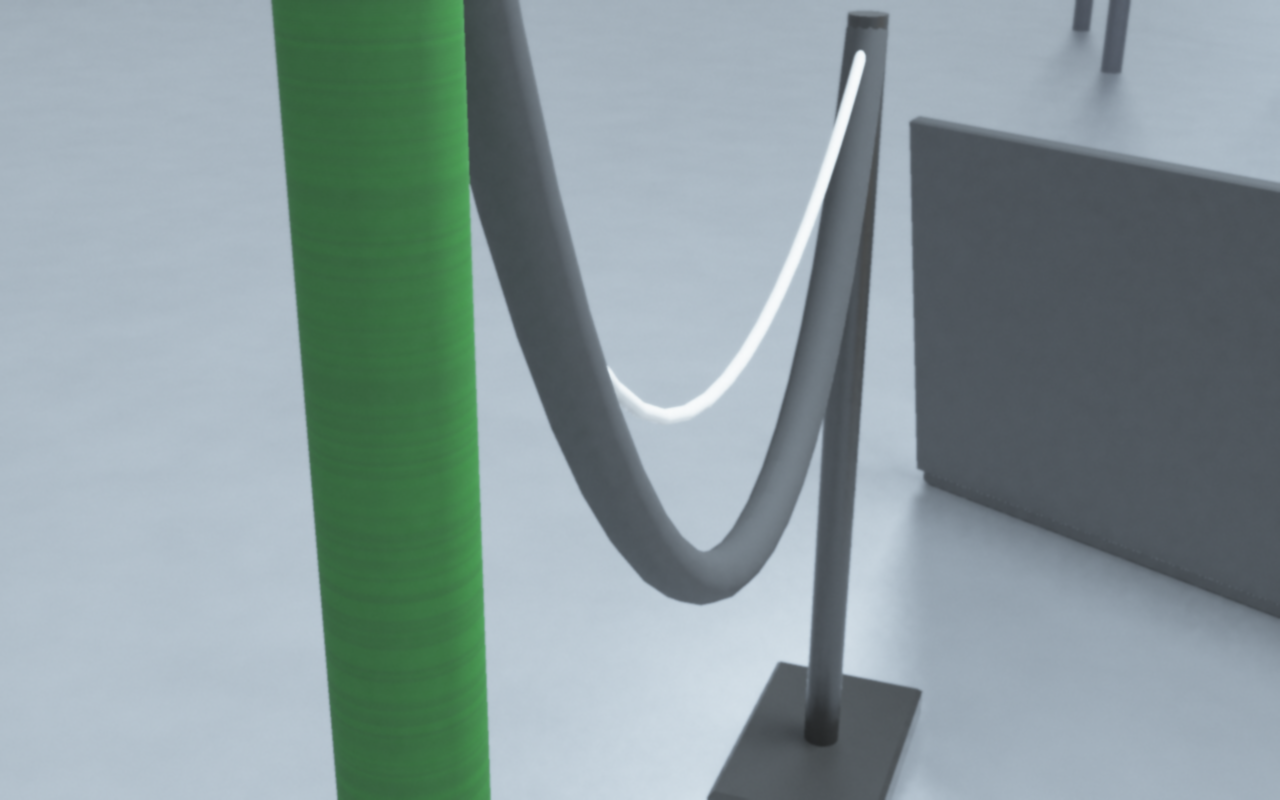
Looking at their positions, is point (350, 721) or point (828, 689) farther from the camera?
point (828, 689)

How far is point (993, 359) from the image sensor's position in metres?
0.738

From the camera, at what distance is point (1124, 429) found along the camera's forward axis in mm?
698

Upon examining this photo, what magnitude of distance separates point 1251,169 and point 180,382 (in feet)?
3.546

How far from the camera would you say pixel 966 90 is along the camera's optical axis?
1.873m

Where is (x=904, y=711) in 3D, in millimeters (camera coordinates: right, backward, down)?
(103, -584, 122)

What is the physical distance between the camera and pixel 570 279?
0.245 metres

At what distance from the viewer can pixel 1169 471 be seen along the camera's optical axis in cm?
69.0

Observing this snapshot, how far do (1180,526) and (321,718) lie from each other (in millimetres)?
399

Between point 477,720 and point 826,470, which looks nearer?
point 477,720

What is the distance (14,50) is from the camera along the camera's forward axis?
2.086m

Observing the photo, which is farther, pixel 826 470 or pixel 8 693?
pixel 8 693

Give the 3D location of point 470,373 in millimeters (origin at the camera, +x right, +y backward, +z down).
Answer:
(-23, -201, -4)

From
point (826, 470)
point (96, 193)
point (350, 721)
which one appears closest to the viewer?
point (350, 721)

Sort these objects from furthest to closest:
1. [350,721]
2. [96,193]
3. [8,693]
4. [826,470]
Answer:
[96,193] > [8,693] > [826,470] > [350,721]

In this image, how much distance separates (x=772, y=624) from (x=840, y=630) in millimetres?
131

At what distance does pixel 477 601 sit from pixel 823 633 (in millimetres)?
347

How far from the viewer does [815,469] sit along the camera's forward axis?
0.826 m

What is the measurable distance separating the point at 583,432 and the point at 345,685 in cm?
7.5

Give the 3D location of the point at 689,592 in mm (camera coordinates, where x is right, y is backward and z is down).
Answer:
(12, -347, 45)

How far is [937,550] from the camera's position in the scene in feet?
2.427

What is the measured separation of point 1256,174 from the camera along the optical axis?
1.474 metres

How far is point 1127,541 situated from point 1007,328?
4.67 inches
